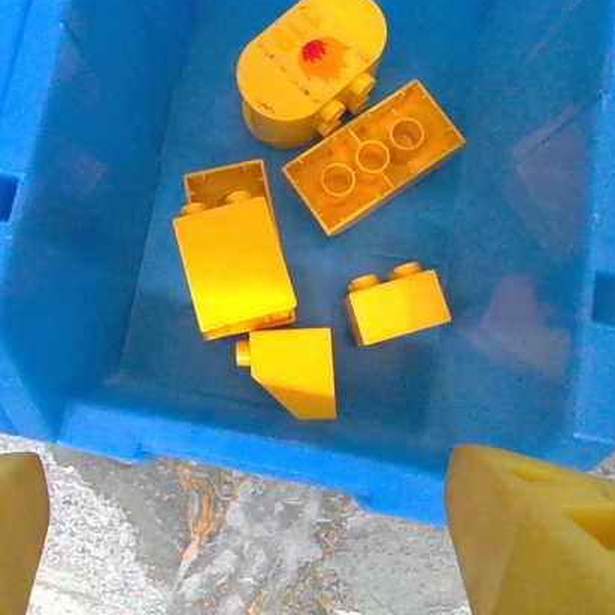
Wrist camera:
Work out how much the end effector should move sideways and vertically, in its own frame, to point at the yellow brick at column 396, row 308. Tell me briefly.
Move 54 mm right and 31 mm down.
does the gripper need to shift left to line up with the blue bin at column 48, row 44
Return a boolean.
True
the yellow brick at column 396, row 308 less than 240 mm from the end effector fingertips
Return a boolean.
True
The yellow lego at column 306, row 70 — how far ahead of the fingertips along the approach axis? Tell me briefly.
159 mm.
